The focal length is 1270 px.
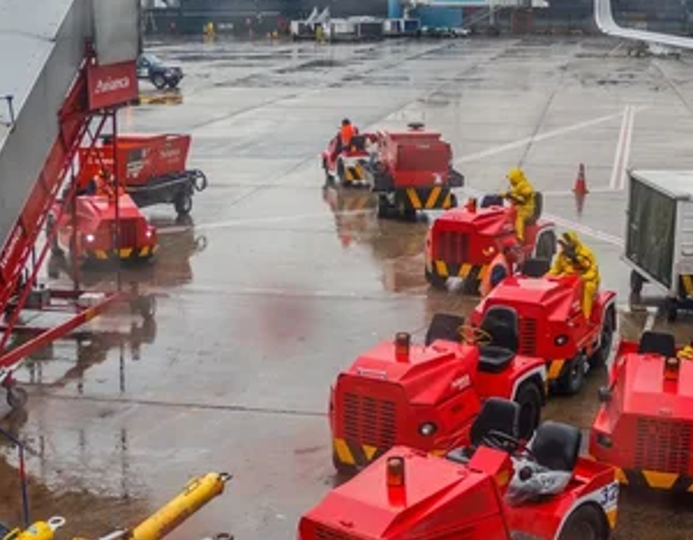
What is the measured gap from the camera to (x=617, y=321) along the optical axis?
22.9 meters

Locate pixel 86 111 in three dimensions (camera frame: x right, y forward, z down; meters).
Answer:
(-4.11, 20.06, -2.50)

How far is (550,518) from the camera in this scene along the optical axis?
12213 mm

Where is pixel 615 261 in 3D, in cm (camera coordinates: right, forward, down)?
(583, 2752, -17)

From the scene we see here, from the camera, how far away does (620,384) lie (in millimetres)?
15466

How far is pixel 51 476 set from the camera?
51.6ft

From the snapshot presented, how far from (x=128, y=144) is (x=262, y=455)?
52.2ft

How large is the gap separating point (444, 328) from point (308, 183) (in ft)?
69.6

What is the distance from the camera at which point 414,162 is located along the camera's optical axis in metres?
31.6

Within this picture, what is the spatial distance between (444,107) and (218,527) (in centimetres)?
4532

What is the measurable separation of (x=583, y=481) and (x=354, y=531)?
2.83m

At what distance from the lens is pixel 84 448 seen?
1662 centimetres

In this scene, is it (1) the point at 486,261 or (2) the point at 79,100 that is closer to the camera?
(2) the point at 79,100

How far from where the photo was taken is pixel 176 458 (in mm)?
16167

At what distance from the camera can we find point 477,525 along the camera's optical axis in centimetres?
1163

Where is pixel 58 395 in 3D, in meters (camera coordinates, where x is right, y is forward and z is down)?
(-4.29, 18.91, 1.88)

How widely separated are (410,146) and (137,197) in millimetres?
6883

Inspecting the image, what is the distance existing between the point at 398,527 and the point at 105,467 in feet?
19.6

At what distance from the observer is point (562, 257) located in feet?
64.4

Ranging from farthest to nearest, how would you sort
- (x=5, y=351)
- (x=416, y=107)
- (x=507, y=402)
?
(x=416, y=107), (x=5, y=351), (x=507, y=402)

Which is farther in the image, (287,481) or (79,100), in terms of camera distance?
(79,100)

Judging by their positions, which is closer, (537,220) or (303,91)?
(537,220)

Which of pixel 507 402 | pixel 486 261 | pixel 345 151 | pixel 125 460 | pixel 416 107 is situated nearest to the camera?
pixel 507 402
